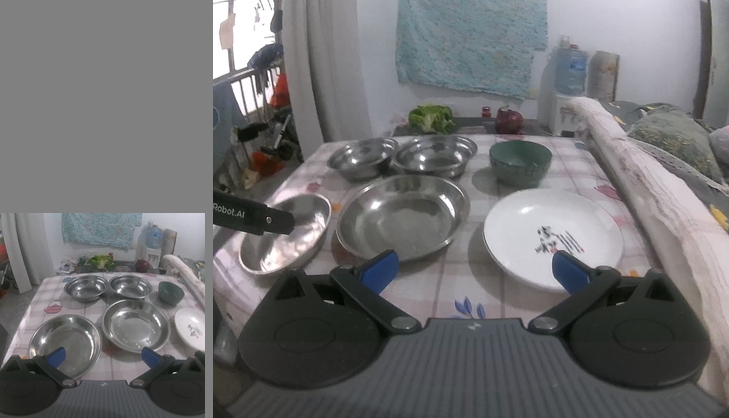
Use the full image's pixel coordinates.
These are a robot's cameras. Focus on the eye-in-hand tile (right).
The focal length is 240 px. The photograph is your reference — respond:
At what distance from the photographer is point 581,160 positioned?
51.6 centimetres

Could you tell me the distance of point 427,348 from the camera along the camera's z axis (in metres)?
0.05

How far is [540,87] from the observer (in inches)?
76.57

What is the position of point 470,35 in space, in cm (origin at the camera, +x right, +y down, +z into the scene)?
(-4.1, -139.2, 175.7)

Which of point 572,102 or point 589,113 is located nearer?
point 589,113

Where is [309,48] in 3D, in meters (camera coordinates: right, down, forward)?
(-1.185, -1.060, 1.168)

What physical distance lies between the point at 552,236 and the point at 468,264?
11.8 centimetres

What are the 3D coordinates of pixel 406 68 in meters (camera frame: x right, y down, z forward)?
(-0.646, -1.209, 1.990)

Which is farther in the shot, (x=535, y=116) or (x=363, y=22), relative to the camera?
(x=535, y=116)

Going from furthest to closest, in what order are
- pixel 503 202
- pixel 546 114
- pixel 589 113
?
1. pixel 546 114
2. pixel 589 113
3. pixel 503 202

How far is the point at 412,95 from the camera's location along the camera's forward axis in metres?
2.12

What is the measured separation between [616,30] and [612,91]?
1.971 feet

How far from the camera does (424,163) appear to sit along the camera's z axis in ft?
1.60

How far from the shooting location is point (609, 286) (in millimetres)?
69

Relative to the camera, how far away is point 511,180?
411mm

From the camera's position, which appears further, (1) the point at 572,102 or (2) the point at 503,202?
(1) the point at 572,102

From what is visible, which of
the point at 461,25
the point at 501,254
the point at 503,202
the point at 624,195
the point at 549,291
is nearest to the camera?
the point at 549,291

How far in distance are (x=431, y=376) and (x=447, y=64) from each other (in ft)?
7.39

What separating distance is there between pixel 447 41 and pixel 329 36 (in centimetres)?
102.8

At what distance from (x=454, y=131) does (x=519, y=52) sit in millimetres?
1463

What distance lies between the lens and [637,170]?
0.39 metres

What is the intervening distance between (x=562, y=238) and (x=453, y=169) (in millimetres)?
221

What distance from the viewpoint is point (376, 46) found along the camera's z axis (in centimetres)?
158.6
